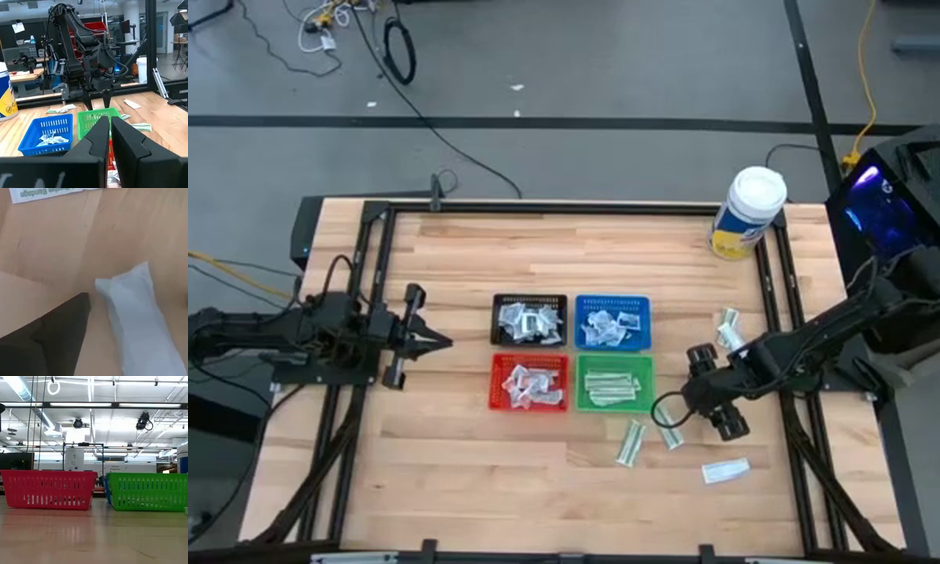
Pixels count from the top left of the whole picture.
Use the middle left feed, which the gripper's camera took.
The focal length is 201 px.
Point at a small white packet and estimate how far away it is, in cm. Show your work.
Pixel: (138, 317)
Edges: (114, 336), (164, 319)
Size in the image = sqrt((164 - 114)^2 + (336 - 319)^2) = 53 px
Physical size: about 3.0 cm
Distance from the camera = focal length * physical size / size in the image = 201 * 3.0 / 53 = 11.4 cm
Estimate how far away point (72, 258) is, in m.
0.108
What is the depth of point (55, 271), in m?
0.109
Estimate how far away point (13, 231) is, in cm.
10.8
